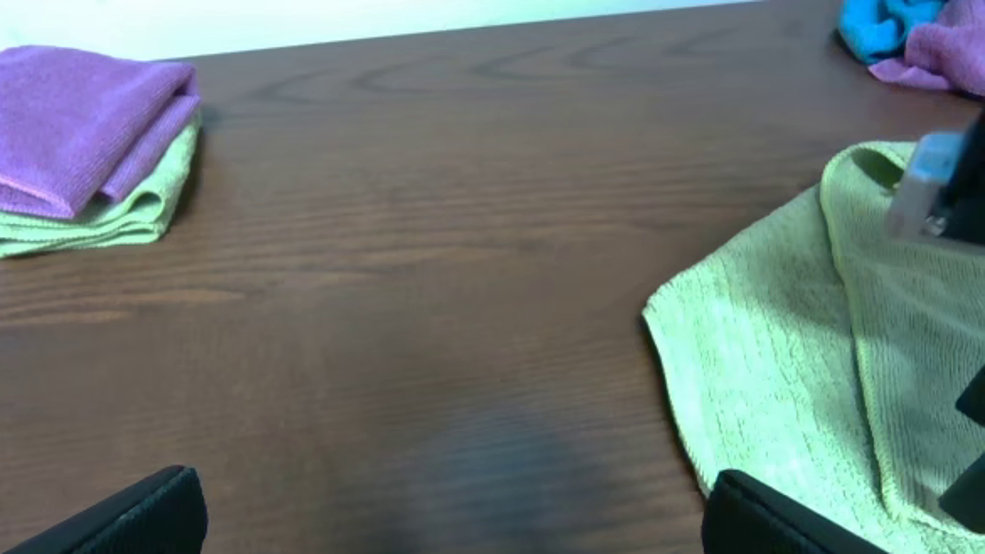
Q1. how far forward must the claw go to be level with the lime-green cloth at [2, 234]
Use mm.
A1. 229 mm

Q2. Estimate the left/right move needed to align the gripper with the lime-green cloth at [2, 234]. Use mm.
A2. left 260 mm

